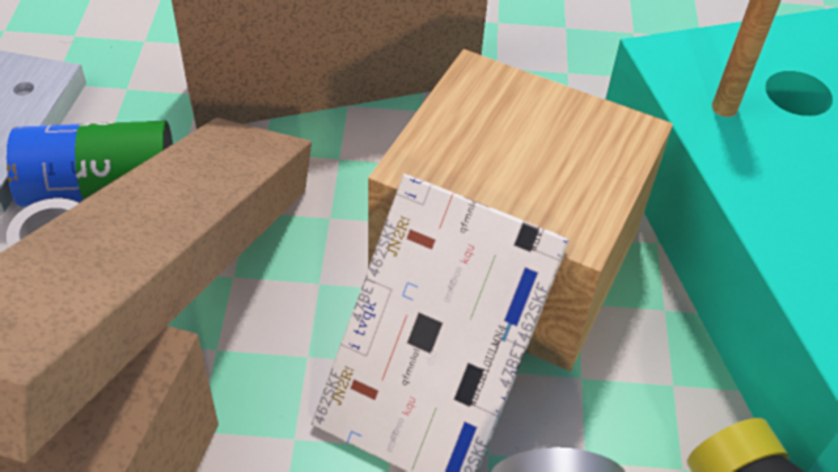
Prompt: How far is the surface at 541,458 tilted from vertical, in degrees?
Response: Around 68°.

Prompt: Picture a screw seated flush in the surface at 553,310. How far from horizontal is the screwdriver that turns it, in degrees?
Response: Around 0°.

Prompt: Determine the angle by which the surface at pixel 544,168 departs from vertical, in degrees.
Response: Around 90°.

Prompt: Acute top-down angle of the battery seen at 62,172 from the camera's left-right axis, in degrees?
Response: Around 6°.

